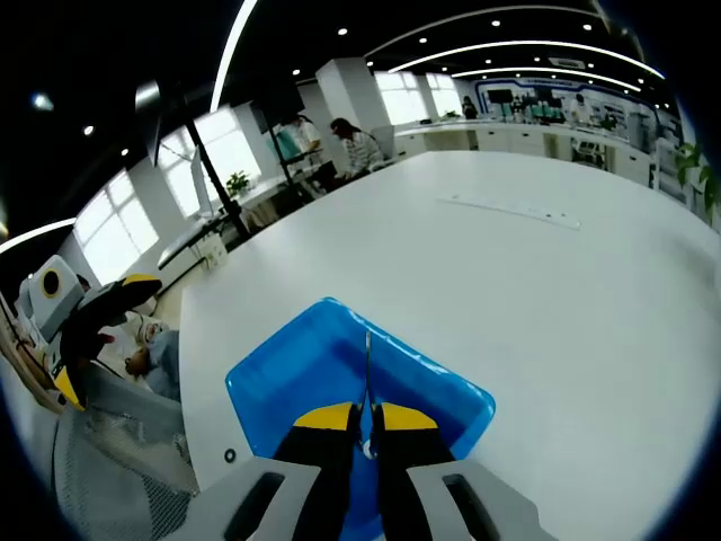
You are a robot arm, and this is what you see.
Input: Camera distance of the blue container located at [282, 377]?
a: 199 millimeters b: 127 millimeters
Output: a
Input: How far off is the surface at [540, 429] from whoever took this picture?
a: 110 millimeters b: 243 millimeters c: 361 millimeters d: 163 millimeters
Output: a
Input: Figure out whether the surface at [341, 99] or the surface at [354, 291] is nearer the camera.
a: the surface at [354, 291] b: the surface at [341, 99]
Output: a
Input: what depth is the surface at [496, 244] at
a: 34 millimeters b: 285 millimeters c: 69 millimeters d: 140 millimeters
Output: b
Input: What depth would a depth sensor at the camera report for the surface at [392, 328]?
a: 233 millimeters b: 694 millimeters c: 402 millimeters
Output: a
